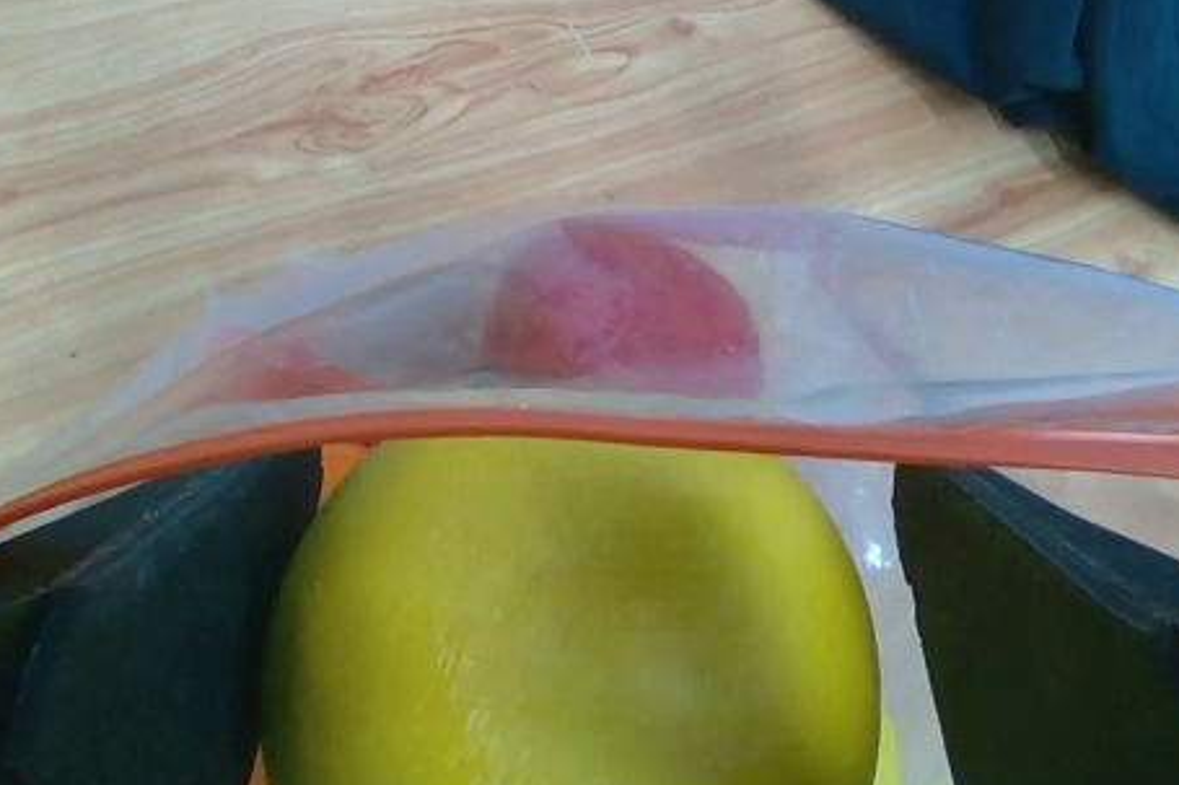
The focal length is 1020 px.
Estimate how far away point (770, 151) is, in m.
0.390
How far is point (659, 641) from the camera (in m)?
0.111
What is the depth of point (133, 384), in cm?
27.3
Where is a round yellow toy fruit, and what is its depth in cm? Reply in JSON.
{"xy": [573, 703], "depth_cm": 10.6}
